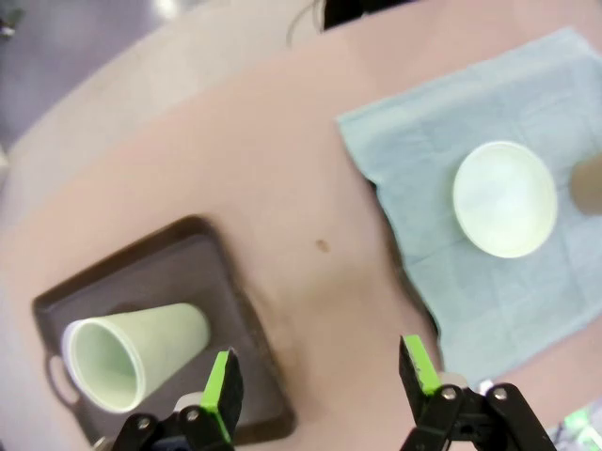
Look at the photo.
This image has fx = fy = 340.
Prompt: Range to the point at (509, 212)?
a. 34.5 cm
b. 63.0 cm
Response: a. 34.5 cm

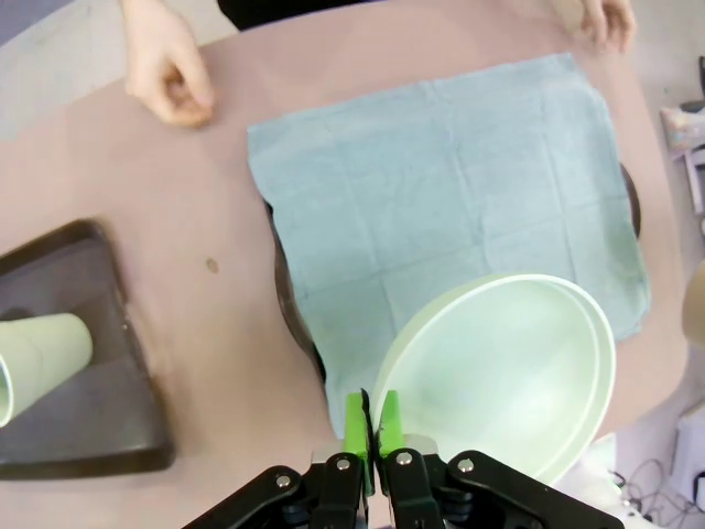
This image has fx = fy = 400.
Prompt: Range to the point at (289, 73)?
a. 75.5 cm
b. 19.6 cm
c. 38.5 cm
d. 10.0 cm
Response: c. 38.5 cm

